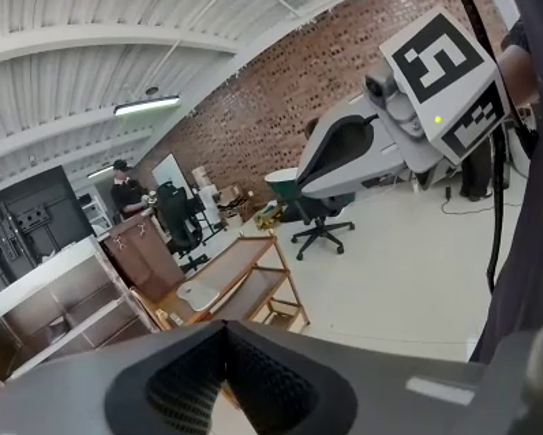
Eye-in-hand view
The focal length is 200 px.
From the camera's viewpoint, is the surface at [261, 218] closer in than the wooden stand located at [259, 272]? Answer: no
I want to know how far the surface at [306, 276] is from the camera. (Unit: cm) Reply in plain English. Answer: Seen from the camera, the surface at [306, 276] lies at a depth of 176.1cm.
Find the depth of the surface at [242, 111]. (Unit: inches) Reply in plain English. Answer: Seen from the camera, the surface at [242, 111] lies at a depth of 136.4in.
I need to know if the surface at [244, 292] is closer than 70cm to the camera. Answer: no
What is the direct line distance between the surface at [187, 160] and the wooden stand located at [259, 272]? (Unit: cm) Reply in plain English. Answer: distance from the surface at [187, 160] to the wooden stand located at [259, 272] is roughly 431.8cm
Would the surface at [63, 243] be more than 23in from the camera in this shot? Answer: yes
